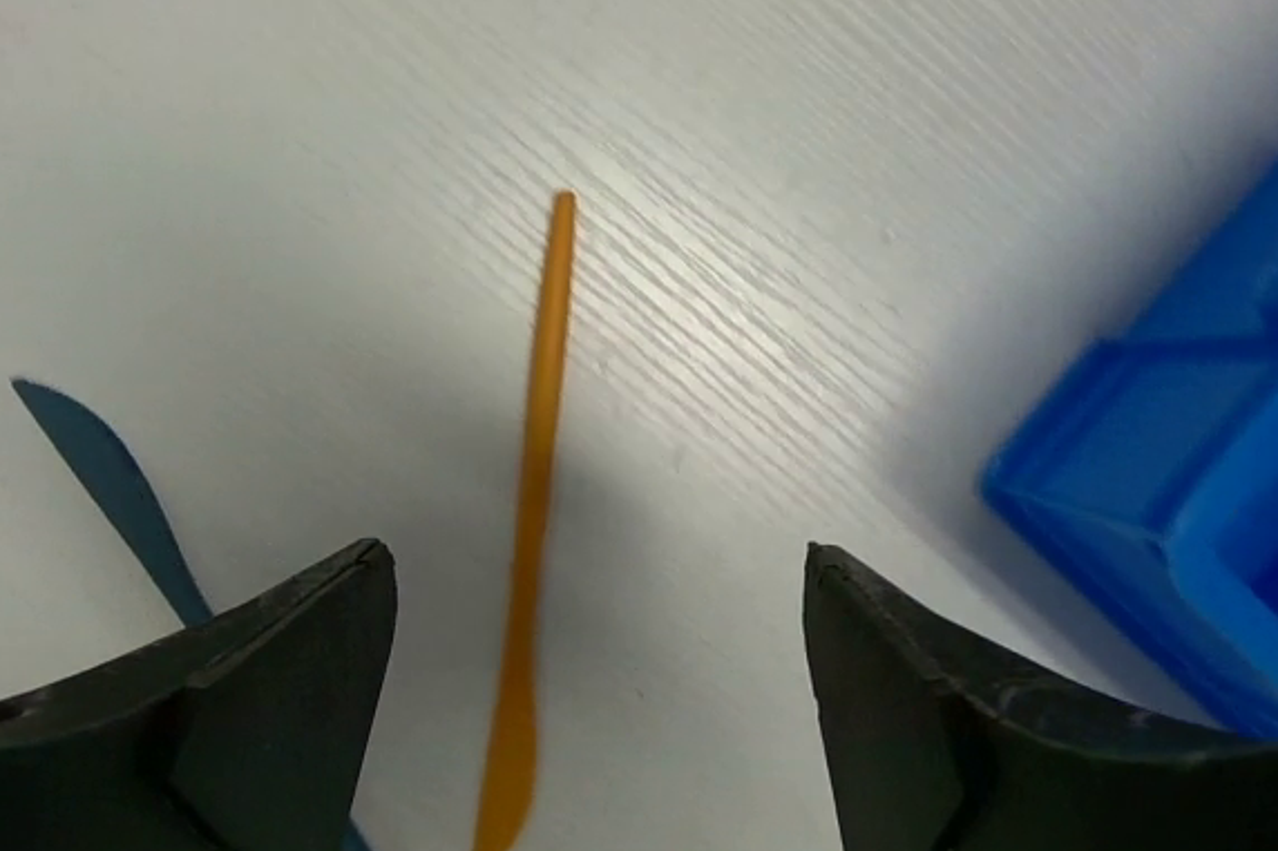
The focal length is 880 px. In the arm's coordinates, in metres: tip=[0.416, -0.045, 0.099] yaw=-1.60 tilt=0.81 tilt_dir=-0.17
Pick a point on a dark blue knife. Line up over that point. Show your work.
Dark blue knife: pixel (126, 512)
Going straight down, the gripper lands at: (561, 499)
Error right in the picture ~ -0.112 m
Error up in the picture ~ -0.002 m
Picture right, in the arm's axes = (cos(yaw), sin(yaw)) = (cos(-1.60), sin(-1.60)) = (-0.029, -1.000)
Picture up, in the arm's axes = (-sin(yaw), cos(yaw)) = (1.000, -0.029)
Move = error right * picture right + error up * picture up = -0.112 * (-0.029, -1.000) + (-0.002) * (1.000, -0.029) = (0.001, 0.112) m
New position = tip + move = (0.416, -0.045) + (0.001, 0.112) = (0.417, 0.067) m
Distance to move = sqrt(0.001**2 + 0.112**2) = 0.112 m
Lined up to begin with (within 0.02 m)? 0.112 >= 0.02, so no
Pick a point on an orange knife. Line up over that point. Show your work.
Orange knife: pixel (528, 568)
Going straight down, the gripper lands at: (561, 499)
Error right in the picture ~ -0.009 m
Error up in the picture ~ -0.018 m
Picture right, in the arm's axes = (cos(yaw), sin(yaw)) = (cos(-1.60), sin(-1.60)) = (-0.029, -1.000)
Picture up, in the arm's axes = (-sin(yaw), cos(yaw)) = (1.000, -0.029)
Move = error right * picture right + error up * picture up = -0.009 * (-0.029, -1.000) + (-0.018) * (1.000, -0.029) = (-0.018, 0.010) m
New position = tip + move = (0.416, -0.045) + (-0.018, 0.010) = (0.398, -0.035) m
Distance to move = sqrt((-0.018)**2 + 0.010**2) = 0.021 m
Lined up to begin with (within 0.02 m)? 0.021 >= 0.02, so no
